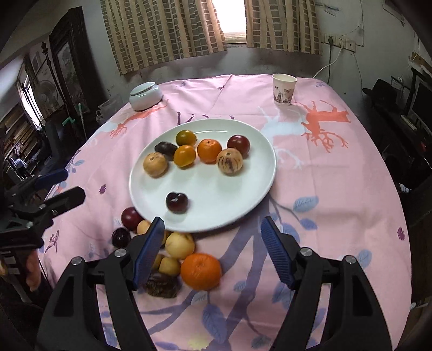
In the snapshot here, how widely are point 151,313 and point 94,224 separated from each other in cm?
20.6

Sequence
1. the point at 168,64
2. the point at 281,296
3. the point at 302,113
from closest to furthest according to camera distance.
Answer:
the point at 281,296, the point at 302,113, the point at 168,64

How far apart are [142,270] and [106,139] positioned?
54.4 centimetres

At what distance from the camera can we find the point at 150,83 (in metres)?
0.549

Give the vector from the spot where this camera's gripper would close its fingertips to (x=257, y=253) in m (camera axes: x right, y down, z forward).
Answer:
(0.054, 0.062, 0.062)

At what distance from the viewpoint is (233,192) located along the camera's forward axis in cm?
25.4

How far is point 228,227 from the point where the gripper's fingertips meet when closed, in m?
0.103

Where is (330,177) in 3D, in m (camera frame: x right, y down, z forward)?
(0.197, 0.002, 0.230)

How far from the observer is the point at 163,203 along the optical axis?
0.852 feet

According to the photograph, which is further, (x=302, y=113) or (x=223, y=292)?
(x=302, y=113)

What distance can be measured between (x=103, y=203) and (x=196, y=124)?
268 mm

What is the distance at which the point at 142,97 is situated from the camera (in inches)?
21.02

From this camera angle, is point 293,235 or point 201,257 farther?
point 293,235

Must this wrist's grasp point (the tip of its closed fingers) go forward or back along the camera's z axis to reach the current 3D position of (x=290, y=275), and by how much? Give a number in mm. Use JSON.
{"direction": "back", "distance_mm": 65}

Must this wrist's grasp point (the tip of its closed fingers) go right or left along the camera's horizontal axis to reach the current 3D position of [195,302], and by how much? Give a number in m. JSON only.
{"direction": "left", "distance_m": 0.023}

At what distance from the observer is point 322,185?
22.5cm

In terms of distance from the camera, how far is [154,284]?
5.93 inches

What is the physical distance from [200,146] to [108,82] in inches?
66.30

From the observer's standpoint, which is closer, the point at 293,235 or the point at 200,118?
the point at 293,235

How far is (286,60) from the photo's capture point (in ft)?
2.744

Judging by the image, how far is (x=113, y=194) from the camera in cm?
30.2

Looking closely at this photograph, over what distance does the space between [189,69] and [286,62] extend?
0.712m

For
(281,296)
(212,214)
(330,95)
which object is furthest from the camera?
(330,95)

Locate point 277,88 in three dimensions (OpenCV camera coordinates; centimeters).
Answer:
(17.4, -24.1, 38.6)

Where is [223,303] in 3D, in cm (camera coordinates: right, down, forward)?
(1.2, 15.1, 15.5)

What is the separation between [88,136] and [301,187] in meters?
2.017

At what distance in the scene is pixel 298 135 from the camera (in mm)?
315
